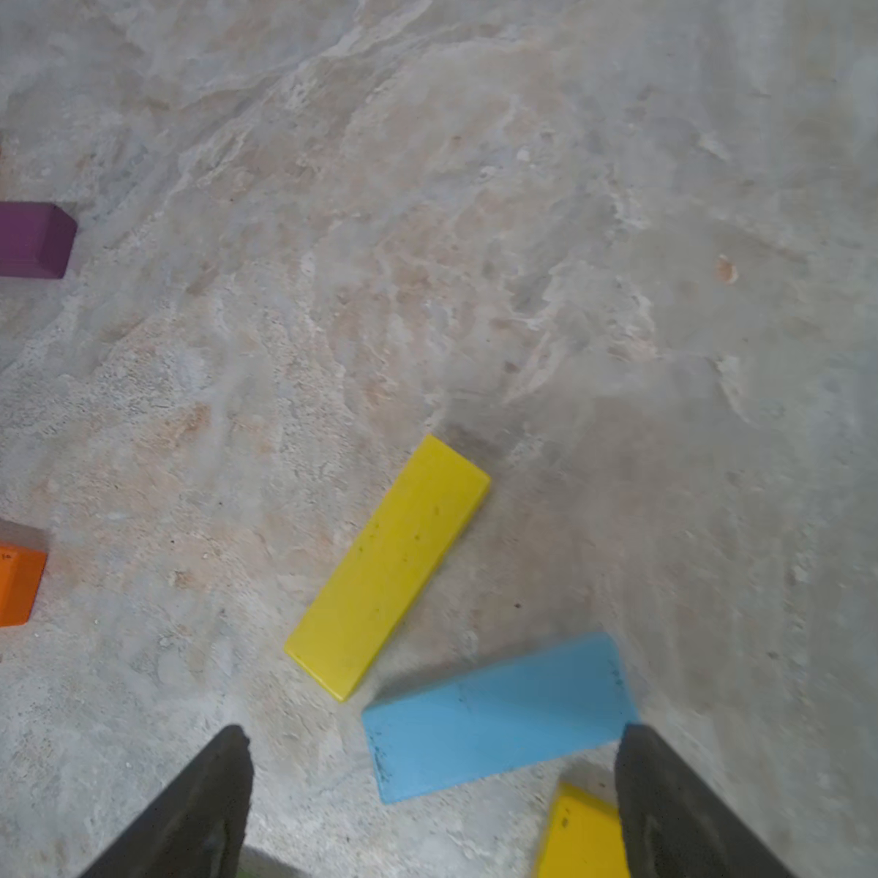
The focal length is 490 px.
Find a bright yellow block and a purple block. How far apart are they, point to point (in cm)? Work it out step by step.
Bright yellow block: pixel (584, 849), depth ≈ 15.1 cm
Purple block: pixel (9, 239), depth ≈ 23.5 cm
Gap across the image ≈ 32.6 cm
Depth gap = 23.5 - 15.1 = 8.4 cm
Distance = sqrt(gap across the image^2 + depth gap^2) = sqrt(32.6^2 + 8.4^2) = 33.7 cm
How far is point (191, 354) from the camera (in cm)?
22.5
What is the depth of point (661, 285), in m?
0.195
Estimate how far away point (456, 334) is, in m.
0.205
